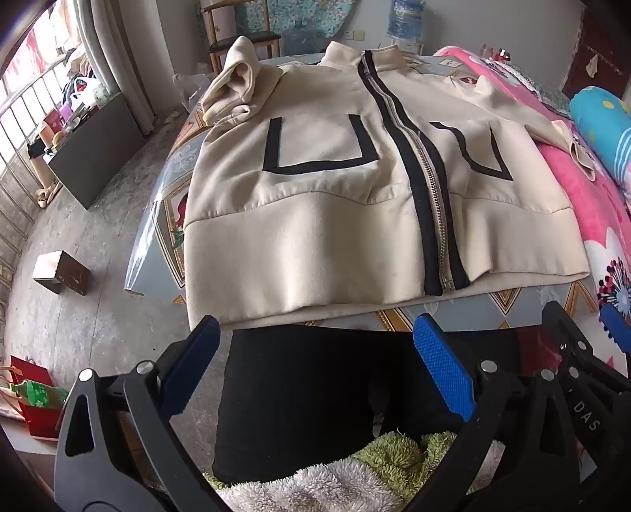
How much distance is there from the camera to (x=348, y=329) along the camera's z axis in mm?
180

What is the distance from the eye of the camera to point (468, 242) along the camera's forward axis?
0.190 metres

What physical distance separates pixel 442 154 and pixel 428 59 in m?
0.602

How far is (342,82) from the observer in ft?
1.126

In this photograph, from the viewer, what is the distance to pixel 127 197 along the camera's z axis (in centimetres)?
89.6

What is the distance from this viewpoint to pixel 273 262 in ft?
0.610

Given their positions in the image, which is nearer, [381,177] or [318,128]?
[381,177]

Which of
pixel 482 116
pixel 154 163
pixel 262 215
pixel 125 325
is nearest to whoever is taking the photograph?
pixel 262 215

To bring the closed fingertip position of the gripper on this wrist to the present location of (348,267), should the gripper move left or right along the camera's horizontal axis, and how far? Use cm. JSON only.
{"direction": "right", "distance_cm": 2.4}

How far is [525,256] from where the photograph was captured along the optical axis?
0.181 m

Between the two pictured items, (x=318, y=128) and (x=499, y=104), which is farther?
(x=499, y=104)

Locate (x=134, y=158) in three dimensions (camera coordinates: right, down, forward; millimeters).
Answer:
(-1055, -538, 1042)

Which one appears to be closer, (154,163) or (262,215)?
(262,215)

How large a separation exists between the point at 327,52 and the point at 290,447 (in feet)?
2.120

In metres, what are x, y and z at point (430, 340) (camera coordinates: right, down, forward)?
(0.048, 0.038, 0.090)

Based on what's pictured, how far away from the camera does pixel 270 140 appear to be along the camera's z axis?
267 millimetres

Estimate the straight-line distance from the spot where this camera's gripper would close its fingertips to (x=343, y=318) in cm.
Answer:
5.5

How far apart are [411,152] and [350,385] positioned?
25.1 centimetres

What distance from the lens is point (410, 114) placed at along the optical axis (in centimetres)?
28.2

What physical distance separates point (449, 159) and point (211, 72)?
5.946ft

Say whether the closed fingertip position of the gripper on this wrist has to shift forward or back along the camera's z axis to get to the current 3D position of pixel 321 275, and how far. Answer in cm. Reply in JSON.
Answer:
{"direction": "forward", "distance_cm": 4.7}

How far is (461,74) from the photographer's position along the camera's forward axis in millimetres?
425

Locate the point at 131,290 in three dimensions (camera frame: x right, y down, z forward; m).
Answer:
(-0.189, 0.040, 0.194)

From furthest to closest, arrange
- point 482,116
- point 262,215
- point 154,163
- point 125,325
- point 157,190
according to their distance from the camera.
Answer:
point 154,163, point 125,325, point 482,116, point 157,190, point 262,215

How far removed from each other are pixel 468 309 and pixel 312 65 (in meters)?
0.519

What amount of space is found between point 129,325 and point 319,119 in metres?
0.856

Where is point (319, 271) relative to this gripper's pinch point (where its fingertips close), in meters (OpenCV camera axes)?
(0.002, -0.020, 0.049)
